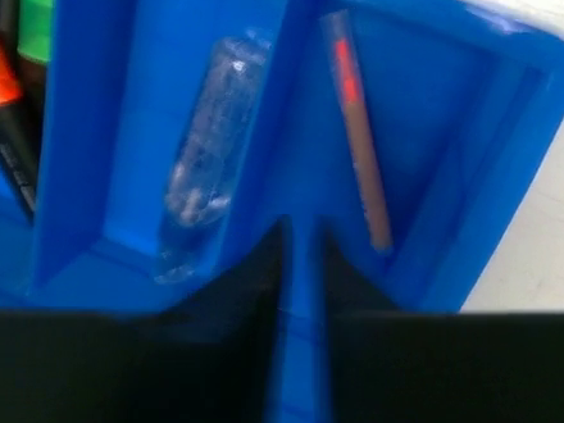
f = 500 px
Query: Horizontal alignment with the markers requires moving which way, left or right?
Result: Pretty sure it's left.
Query: Do I correct left or right to get aligned with the stick?
Result: From what I can see, right.
Query: What's the along-axis gap between the gripper tips and the stick, in mm?
Result: 80 mm in the pointing direction.
